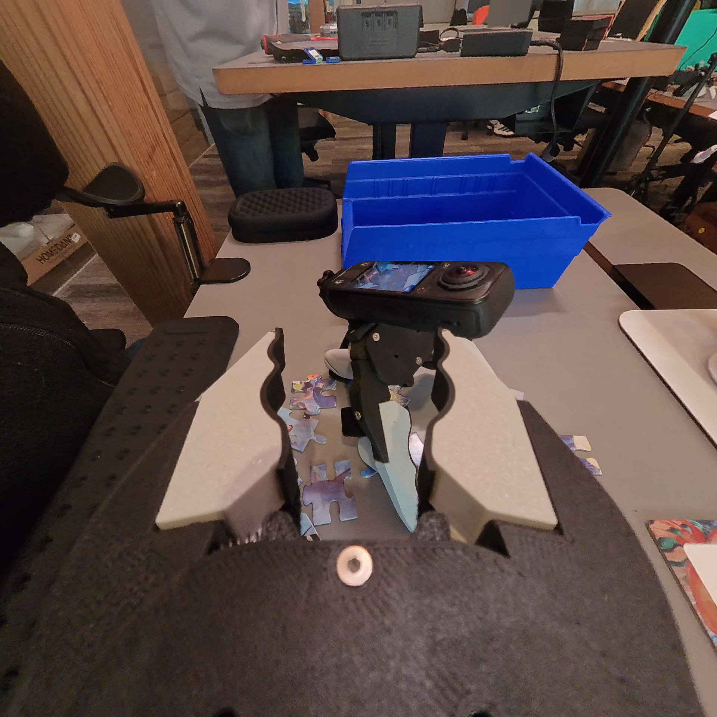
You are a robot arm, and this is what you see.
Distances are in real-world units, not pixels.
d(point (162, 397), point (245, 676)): 30 cm
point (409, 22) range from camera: 47 cm
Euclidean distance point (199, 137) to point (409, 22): 413 cm
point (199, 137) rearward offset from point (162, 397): 321 cm
